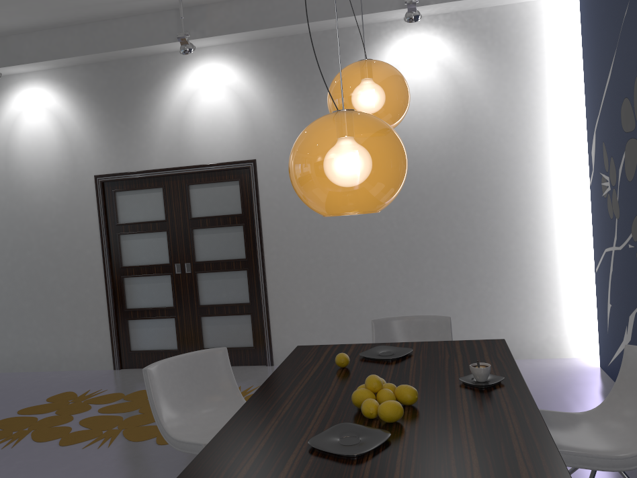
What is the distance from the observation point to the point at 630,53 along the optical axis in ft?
12.4

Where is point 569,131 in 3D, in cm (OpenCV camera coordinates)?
(221, -95, 528)

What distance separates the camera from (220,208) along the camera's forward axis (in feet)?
19.7

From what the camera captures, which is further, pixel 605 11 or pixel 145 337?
pixel 145 337

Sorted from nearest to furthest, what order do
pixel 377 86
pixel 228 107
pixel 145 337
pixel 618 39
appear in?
pixel 377 86
pixel 618 39
pixel 228 107
pixel 145 337

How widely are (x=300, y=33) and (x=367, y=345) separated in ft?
11.6

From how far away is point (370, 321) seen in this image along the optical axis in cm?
574

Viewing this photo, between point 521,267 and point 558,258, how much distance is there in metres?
0.33

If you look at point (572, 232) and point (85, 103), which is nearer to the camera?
point (572, 232)

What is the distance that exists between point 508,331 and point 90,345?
428cm

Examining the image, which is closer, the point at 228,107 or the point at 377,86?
the point at 377,86

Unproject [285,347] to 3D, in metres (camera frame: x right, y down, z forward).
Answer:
(-0.33, 1.08, 5.92)

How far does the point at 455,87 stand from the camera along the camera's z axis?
5437 millimetres

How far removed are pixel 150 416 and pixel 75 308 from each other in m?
2.16

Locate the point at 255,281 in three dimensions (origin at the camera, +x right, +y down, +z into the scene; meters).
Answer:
(-0.64, 0.42, 5.96)

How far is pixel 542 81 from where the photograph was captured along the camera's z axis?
5.29 meters

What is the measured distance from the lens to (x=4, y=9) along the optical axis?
17.1 ft

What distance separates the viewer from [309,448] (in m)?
1.93

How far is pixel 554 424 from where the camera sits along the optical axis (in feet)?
8.99

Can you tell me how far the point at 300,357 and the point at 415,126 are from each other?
3.12 meters

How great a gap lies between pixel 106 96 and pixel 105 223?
1.31 metres

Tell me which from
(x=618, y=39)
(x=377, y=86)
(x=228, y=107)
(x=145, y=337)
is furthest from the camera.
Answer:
(x=145, y=337)

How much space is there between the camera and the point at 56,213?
20.7 ft
